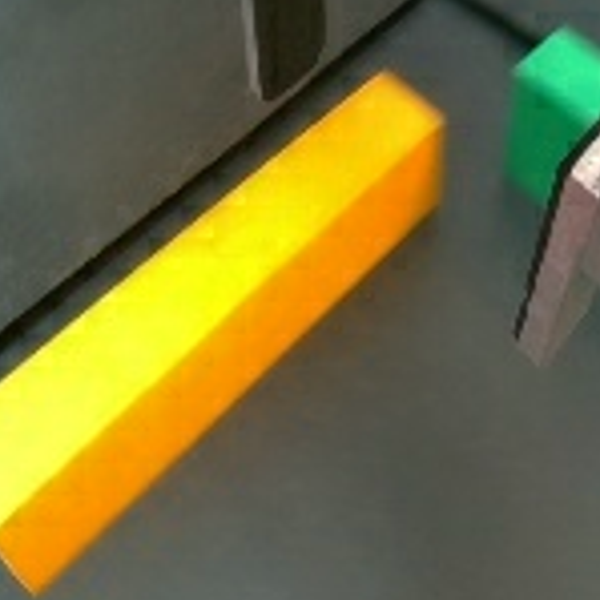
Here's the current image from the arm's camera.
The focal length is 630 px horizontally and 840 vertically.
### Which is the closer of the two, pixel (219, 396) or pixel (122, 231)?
Pixel (219, 396)

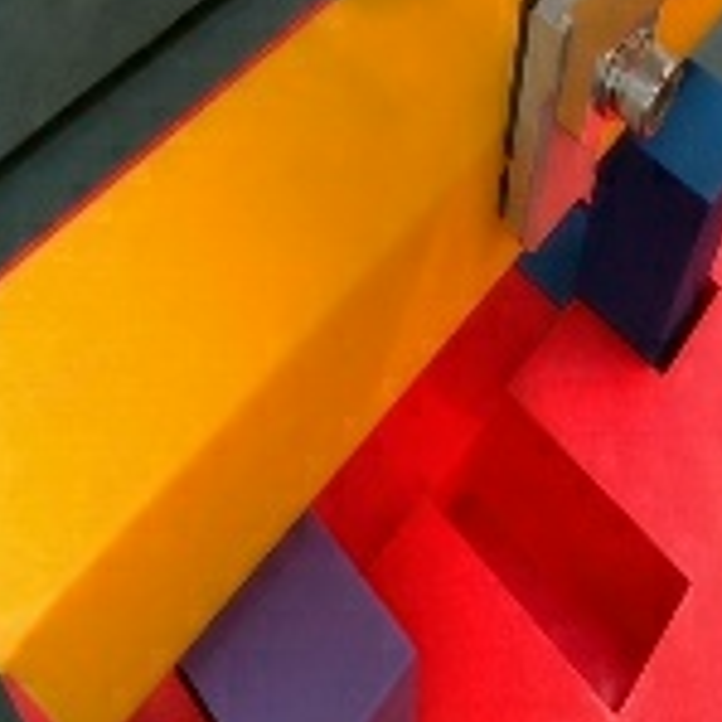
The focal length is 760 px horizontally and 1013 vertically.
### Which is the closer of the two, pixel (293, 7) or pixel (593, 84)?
Pixel (593, 84)

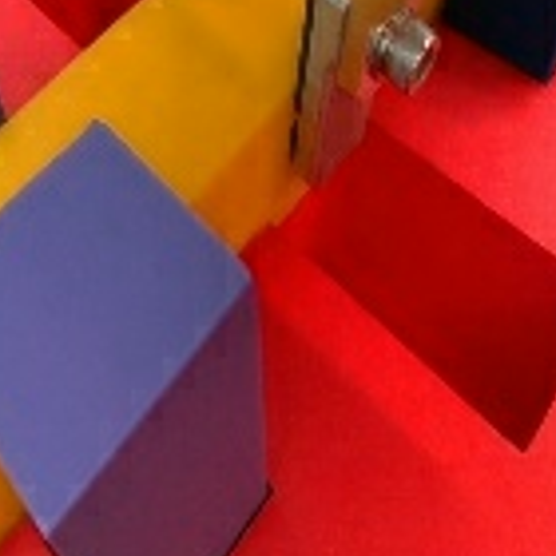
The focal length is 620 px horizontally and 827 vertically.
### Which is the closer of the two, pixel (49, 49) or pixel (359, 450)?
Pixel (359, 450)

